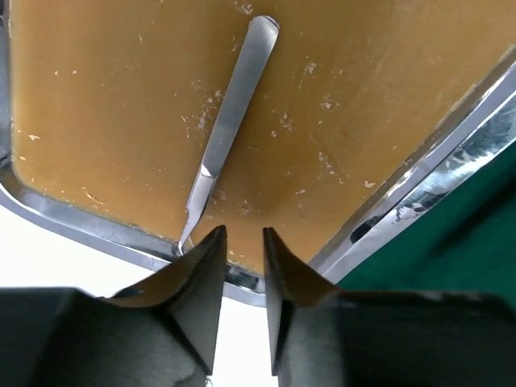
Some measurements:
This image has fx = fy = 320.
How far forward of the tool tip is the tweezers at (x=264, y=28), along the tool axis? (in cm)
2.7
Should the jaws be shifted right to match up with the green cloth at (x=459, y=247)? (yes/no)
Yes.
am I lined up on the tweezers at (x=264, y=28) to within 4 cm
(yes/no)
No.
